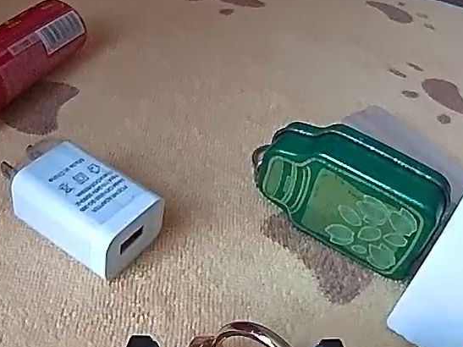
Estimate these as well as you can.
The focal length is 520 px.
Input: Which direction of camera yaw, right or left, would bring the white USB charger closer to the middle of the image?
Output: left
Input: Which thirds line would the green tin near [355, 194] have to cross the centre of the frame to reach: left or right?
Output: left
